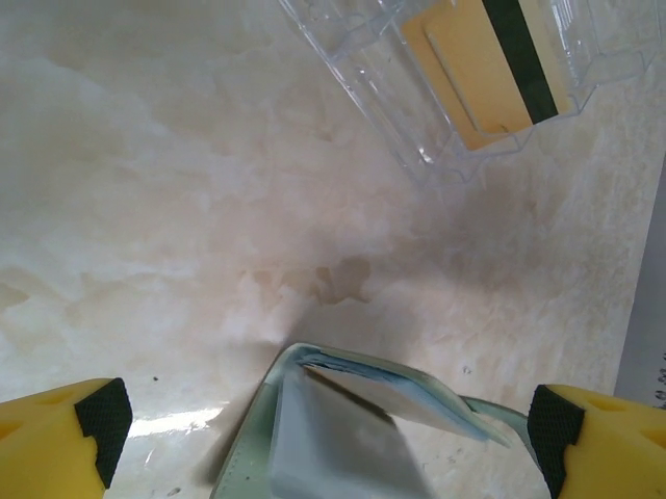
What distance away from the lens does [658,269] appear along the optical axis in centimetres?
63.2

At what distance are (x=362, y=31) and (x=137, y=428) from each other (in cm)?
21.3

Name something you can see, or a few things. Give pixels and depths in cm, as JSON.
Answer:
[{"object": "gold card", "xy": [468, 73], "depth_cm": 20.3}]

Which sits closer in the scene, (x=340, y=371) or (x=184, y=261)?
(x=184, y=261)

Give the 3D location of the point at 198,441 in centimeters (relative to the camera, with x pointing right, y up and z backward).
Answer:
(-5.8, -8.5, -18.3)

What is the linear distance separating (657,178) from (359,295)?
0.596 metres

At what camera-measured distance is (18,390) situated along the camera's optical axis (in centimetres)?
13.8

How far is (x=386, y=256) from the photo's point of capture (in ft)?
0.803

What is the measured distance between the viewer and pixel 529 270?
0.367 metres

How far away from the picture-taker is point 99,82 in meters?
0.140

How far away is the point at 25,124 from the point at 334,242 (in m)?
0.138

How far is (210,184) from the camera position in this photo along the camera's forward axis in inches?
6.70

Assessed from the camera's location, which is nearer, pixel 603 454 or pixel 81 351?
pixel 603 454

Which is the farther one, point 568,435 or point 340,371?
point 340,371

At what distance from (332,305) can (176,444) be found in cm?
9.9

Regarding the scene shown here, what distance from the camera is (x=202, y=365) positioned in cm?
17.9

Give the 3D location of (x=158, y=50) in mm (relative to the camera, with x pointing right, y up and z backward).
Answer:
(-62, 75, -150)

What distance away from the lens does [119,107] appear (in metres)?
0.145
